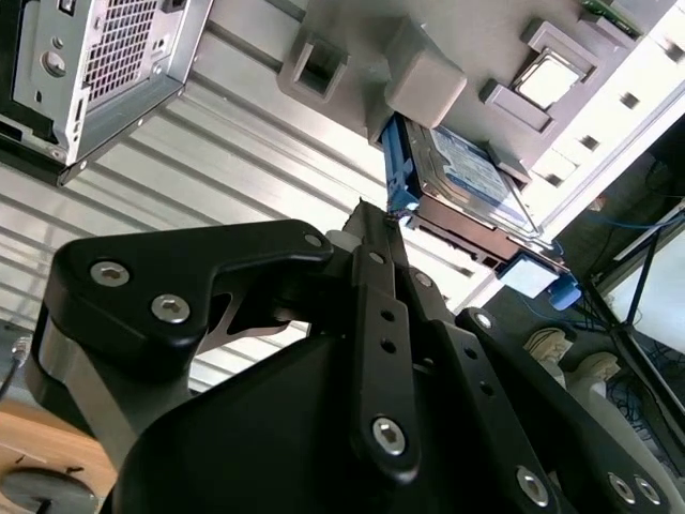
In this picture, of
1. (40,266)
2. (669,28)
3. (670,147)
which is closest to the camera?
(669,28)

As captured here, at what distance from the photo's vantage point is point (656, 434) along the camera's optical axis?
62.07 inches

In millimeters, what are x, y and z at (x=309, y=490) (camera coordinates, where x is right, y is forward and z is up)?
(-4, 58, -33)

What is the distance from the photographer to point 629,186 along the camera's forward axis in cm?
122.2

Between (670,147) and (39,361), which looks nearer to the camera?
(39,361)

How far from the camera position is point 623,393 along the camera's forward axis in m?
1.67

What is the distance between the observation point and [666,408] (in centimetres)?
96.9

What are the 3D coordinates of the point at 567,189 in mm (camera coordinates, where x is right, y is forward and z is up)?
(200, 371, 58)

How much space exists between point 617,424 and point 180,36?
1.73 meters

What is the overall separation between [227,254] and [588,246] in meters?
1.49

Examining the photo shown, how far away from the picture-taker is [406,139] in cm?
26.8

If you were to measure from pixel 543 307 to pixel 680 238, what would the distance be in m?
0.48

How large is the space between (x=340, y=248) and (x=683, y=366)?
197.7 centimetres

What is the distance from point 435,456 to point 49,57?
0.20 metres

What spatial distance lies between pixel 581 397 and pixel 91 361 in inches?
69.87

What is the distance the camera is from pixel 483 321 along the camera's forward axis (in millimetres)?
115

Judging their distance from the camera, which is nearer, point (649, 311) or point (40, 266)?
point (40, 266)

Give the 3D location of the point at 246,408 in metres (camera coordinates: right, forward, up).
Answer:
(-0.015, 0.066, -0.024)

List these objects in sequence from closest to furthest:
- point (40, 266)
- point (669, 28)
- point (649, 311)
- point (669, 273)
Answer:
point (669, 28) < point (40, 266) < point (669, 273) < point (649, 311)

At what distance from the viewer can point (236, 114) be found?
345mm

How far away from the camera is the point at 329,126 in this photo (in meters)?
0.35

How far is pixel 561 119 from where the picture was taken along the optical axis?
33.0 centimetres

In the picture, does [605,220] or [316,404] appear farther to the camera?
[605,220]
